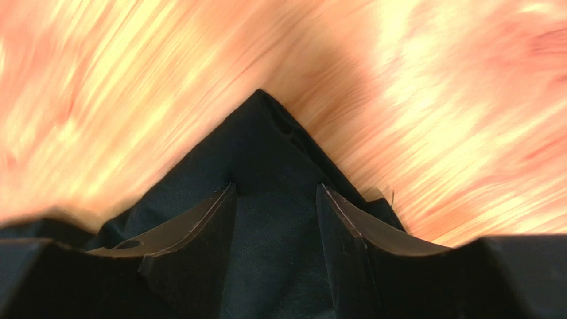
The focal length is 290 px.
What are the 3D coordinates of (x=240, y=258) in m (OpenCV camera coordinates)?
(-0.024, 0.063, 0.178)

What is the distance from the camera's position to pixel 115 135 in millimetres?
162

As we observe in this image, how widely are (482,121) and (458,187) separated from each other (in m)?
0.034

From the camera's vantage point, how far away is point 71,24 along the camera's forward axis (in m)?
0.141

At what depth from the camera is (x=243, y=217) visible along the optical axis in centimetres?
16.7

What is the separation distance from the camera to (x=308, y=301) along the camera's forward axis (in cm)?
18.2

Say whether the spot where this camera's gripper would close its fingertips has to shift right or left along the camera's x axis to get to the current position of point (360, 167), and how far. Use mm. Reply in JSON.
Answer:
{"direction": "right", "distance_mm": 42}

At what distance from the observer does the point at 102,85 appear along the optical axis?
0.495 ft

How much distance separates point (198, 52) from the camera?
0.136 meters

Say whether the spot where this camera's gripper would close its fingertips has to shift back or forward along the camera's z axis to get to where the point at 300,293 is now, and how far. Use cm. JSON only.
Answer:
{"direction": "forward", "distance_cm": 3.2}

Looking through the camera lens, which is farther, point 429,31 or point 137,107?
point 137,107

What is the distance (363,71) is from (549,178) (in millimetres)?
102

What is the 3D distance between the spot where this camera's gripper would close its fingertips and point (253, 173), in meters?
0.017

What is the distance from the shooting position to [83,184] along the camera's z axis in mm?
179

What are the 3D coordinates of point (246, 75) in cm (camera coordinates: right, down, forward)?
(-1.6, -4.0, 13.7)

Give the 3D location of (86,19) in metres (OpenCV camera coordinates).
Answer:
(-0.095, -0.068, 0.139)

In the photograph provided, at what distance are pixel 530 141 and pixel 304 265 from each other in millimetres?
130

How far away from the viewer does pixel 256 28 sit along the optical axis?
0.128 meters

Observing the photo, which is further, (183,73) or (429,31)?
(183,73)

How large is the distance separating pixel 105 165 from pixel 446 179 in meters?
0.190

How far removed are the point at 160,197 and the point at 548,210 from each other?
0.671 ft

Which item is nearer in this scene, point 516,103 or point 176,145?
point 516,103

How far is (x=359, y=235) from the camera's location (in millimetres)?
81

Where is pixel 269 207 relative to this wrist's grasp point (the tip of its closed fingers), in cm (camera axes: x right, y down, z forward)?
(-0.5, 1.1, 1.2)

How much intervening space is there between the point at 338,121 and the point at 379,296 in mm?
89
